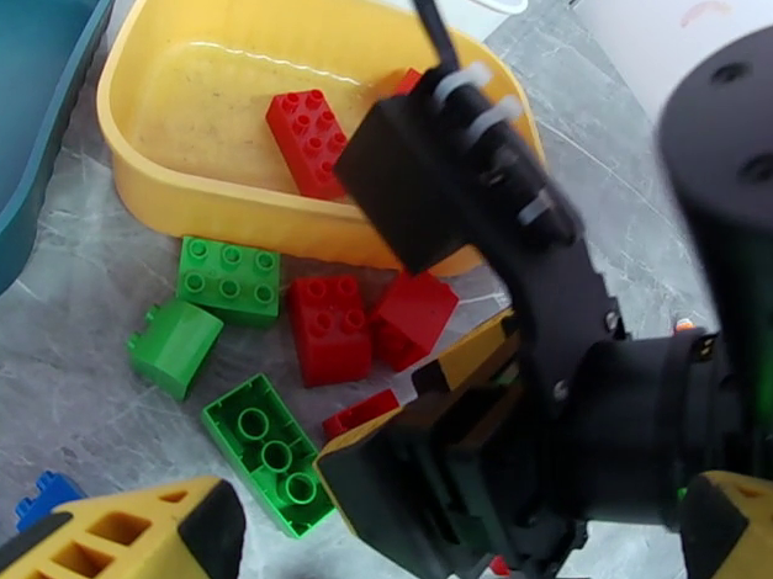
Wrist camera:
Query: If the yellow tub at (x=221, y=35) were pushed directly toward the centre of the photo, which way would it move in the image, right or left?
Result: Right.
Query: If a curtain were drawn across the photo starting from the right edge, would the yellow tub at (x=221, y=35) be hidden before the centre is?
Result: No.
